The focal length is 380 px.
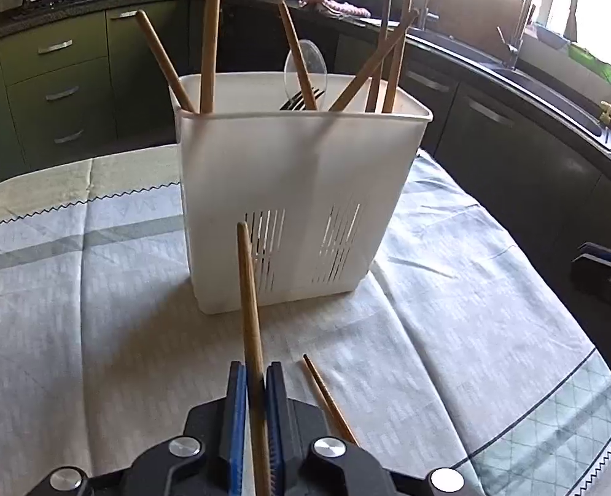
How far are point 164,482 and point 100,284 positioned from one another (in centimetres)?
24.9

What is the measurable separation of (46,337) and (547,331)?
1.466 ft

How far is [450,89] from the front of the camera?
0.844 m

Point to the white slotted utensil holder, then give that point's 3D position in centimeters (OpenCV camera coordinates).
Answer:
(300, 187), at (-0.2, -3.3, 20.7)

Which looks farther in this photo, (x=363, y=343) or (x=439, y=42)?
(x=439, y=42)

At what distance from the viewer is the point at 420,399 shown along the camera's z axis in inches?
9.71

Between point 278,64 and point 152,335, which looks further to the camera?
point 278,64

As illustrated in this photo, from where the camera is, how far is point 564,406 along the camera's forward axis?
0.847ft

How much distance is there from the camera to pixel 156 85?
1.597m

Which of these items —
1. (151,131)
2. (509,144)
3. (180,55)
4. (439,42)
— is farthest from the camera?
(151,131)

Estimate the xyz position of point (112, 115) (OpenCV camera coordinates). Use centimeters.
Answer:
(-87.1, -64.0, 152.2)

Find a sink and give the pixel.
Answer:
(557, 99)

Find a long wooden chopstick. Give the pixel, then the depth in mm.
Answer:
[251,298], 140 mm

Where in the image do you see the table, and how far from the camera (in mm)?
(73, 341), 228 mm

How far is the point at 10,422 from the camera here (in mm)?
172

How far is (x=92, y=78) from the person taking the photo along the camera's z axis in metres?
1.332

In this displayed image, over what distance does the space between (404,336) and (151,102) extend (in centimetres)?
175.8

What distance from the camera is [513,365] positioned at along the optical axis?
0.283 metres

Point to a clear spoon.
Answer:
(311,59)

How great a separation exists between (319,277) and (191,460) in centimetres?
20.9

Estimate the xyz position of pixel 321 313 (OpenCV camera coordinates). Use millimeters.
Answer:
(13, 50, 286)

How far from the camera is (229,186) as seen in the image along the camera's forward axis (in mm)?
191
